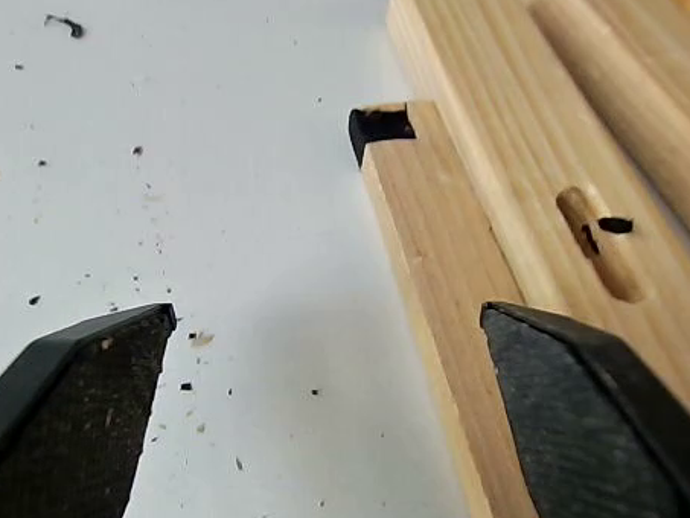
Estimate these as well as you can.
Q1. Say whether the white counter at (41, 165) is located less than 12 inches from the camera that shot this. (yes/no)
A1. yes

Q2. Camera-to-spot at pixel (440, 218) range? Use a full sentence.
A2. The distance from the camera to the spot at pixel (440, 218) comes out to 5.1 inches.

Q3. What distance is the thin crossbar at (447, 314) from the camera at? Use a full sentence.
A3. Along the camera's viewing axis, the thin crossbar at (447, 314) is 4.6 inches out.

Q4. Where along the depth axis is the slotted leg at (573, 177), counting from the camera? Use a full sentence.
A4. In this image, the depth of the slotted leg at (573, 177) is roughly 5.1 inches.

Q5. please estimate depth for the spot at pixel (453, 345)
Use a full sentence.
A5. From where the picture was taken, the spot at pixel (453, 345) is about 4.5 inches away.

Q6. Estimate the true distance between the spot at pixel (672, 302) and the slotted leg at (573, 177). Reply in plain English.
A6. Straight-line distance, the spot at pixel (672, 302) to the slotted leg at (573, 177): 1.6 inches.

